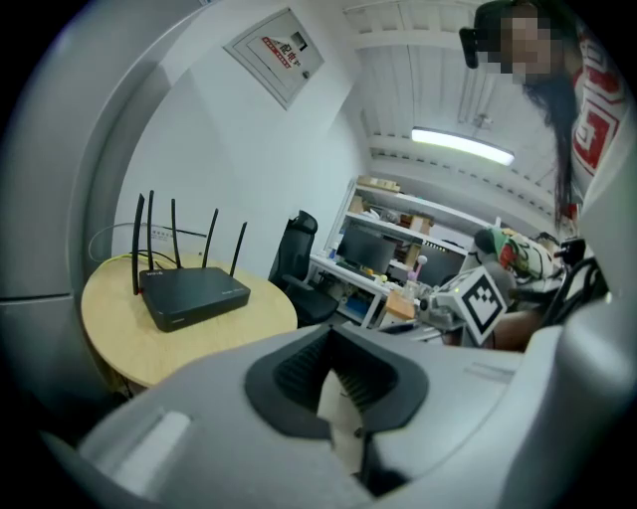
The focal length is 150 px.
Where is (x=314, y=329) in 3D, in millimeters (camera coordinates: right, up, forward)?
(-6, -56, 99)

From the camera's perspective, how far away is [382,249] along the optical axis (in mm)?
1500

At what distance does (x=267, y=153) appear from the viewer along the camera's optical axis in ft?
2.187

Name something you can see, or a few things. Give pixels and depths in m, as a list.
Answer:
- router (194, 293): 0.260 m

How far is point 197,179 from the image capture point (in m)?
0.464

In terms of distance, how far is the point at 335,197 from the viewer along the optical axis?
1798mm

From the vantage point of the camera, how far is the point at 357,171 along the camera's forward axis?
2029 millimetres

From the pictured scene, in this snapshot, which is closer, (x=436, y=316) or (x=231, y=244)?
(x=436, y=316)

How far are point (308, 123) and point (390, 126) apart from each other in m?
1.724

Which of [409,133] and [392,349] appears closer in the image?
[392,349]

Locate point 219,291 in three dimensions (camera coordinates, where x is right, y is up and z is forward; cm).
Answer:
(-25.0, -9.8, 31.5)

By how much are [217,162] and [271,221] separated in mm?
436

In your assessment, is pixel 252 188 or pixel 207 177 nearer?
pixel 207 177

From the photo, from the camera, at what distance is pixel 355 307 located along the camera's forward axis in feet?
6.551

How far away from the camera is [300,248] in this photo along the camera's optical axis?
130.7 centimetres

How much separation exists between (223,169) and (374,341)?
2.520ft

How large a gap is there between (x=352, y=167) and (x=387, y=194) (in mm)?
607

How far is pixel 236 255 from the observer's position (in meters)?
0.437
